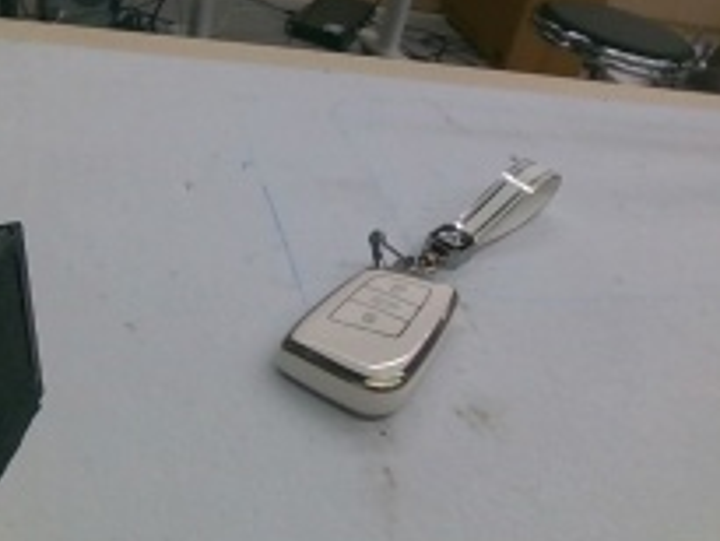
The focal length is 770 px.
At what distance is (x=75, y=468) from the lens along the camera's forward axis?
0.20m

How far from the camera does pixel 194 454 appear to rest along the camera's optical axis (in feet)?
0.68

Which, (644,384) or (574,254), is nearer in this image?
(644,384)

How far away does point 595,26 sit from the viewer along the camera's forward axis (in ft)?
4.58

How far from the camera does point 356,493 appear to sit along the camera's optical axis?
21.2 cm

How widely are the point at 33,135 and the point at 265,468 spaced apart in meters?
0.19

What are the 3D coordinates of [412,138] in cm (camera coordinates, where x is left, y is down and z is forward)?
(-2.7, -7.0, 40.0)

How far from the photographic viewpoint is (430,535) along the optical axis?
207 millimetres

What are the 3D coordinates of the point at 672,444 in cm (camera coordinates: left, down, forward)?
(-10.1, 5.6, 25.8)

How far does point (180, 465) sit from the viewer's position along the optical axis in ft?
0.67

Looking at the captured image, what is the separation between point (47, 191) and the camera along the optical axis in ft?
0.94

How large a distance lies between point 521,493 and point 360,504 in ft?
0.16

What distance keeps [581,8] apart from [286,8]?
1.21 m

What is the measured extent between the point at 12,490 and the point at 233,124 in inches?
8.66

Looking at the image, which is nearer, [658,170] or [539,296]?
[539,296]

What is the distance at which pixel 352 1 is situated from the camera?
2.53m

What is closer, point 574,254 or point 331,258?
point 331,258

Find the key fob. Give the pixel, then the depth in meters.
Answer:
(370, 335), 0.239 meters
